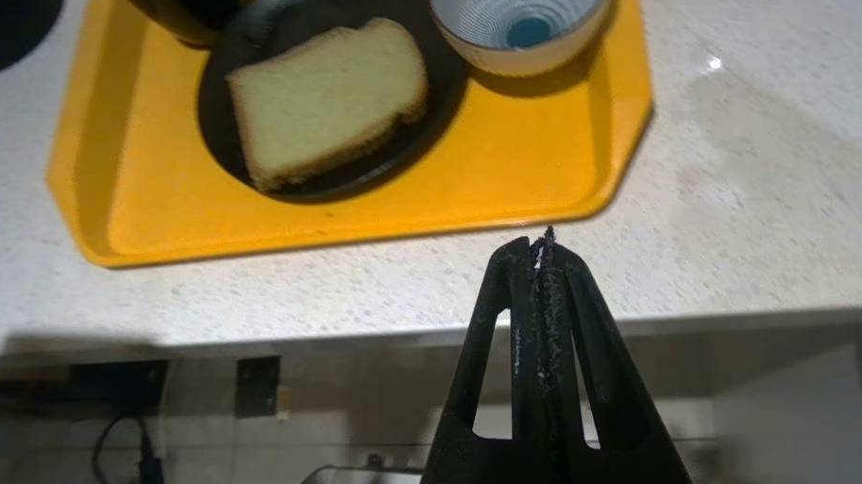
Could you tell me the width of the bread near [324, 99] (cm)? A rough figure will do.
13 centimetres
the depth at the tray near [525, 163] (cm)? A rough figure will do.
41 centimetres
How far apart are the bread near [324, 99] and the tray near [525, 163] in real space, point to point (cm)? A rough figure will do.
14 centimetres
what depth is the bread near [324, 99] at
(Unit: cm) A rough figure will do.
42 centimetres
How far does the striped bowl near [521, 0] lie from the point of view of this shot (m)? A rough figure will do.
0.43 metres
